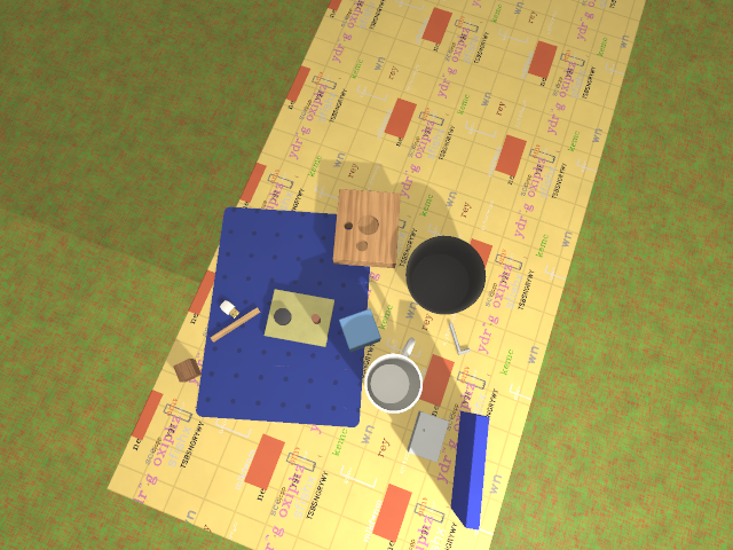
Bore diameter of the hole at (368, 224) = 0.034 m
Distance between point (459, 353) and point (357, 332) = 0.171 m
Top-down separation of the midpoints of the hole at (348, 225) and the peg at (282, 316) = 0.177 m
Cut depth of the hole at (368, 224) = 0.009 m
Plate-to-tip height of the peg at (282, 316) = 0.009 m
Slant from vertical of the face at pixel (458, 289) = 90 deg
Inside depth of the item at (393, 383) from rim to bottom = 0.092 m
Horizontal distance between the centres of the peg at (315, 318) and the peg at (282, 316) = 0.054 m
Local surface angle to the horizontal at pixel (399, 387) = 0 deg
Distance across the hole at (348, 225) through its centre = 0.014 m
